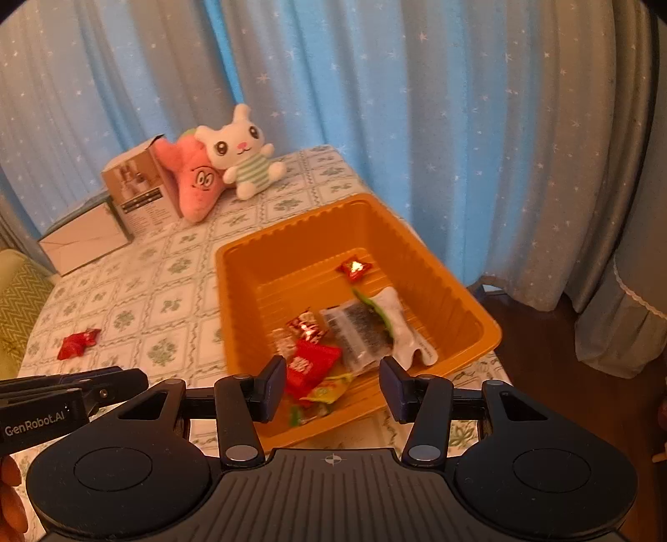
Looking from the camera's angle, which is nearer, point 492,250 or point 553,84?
point 553,84

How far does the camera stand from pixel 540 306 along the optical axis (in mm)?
1094

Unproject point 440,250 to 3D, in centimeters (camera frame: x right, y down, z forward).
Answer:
(36.6, -13.0, 101.2)

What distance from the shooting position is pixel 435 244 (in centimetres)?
100.9

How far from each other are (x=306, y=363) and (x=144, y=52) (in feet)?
3.044

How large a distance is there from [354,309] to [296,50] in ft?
2.127

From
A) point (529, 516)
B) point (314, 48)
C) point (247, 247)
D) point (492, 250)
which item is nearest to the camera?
point (529, 516)

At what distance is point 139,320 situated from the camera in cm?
42.0

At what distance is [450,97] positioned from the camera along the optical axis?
0.638 meters

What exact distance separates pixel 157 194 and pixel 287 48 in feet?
1.486

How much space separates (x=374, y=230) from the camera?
1.264ft

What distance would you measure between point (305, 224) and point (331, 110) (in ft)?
1.703

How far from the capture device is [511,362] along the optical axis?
1024 mm

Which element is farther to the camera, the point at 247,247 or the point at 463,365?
the point at 247,247

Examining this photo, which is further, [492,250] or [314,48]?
[492,250]

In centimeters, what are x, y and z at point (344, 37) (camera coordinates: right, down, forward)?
(3.1, -62.3, 58.8)

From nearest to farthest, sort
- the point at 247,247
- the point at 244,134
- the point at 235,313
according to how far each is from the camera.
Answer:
the point at 235,313 < the point at 247,247 < the point at 244,134

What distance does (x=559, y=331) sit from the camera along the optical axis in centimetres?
104.2

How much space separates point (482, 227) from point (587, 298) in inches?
22.43

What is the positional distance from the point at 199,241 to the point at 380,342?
0.400 meters

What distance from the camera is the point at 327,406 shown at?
0.266m

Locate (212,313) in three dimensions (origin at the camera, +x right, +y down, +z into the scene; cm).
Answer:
(-16.1, 3.3, 39.7)

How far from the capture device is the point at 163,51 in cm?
55.7
